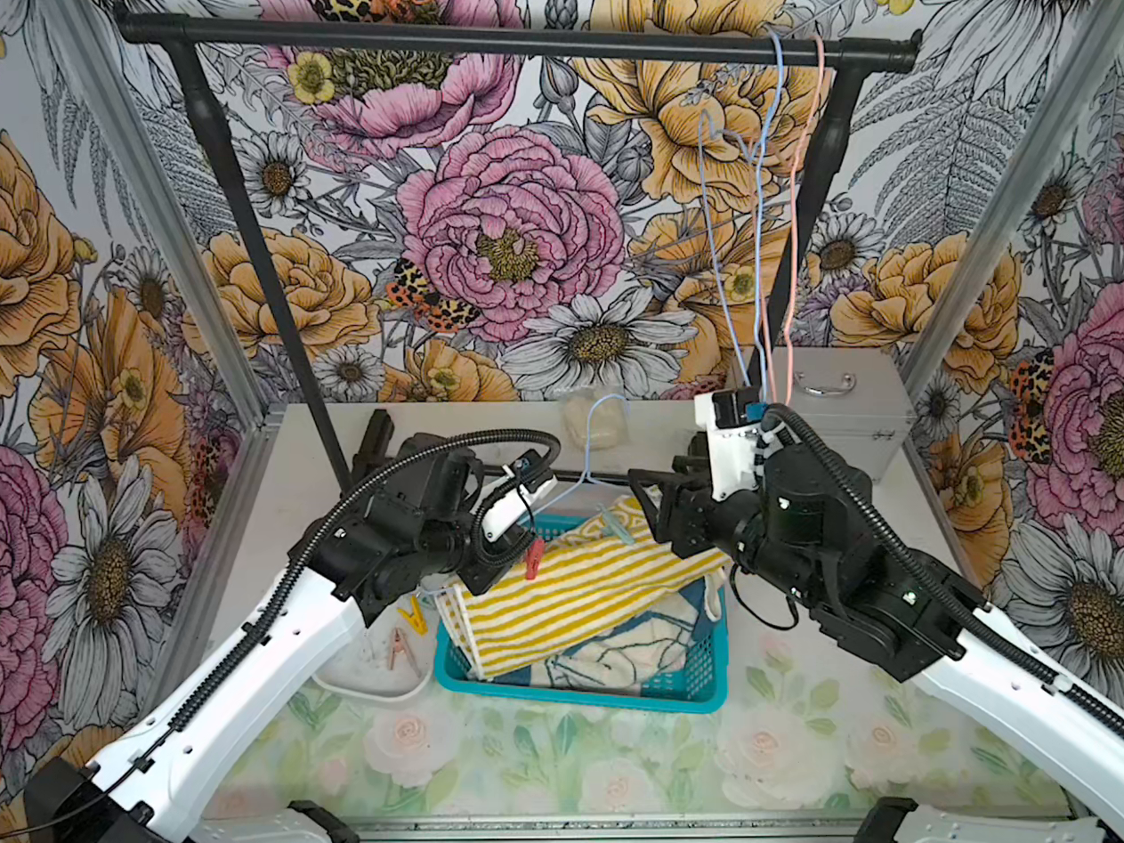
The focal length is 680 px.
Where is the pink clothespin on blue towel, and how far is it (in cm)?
(399, 641), 93.3 cm
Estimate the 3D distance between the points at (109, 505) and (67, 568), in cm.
10.3
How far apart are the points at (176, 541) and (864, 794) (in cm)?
100.8
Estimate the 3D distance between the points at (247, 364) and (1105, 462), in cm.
127.9
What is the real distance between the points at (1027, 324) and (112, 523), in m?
1.264
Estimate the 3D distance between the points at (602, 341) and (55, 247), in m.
0.767
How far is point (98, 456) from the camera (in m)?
0.845
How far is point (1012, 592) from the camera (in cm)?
98.4
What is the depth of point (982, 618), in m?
0.456
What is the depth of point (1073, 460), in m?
0.872
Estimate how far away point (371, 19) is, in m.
0.804
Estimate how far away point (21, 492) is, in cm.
72.3
